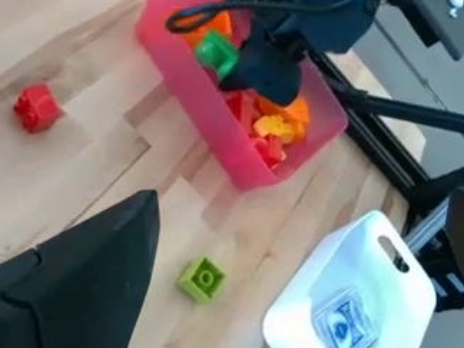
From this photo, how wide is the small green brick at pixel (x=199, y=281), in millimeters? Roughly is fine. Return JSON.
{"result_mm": 37}
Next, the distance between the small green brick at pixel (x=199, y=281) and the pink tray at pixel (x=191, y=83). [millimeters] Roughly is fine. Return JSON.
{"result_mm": 207}
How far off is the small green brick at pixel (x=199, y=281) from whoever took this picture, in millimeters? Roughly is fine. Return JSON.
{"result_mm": 433}
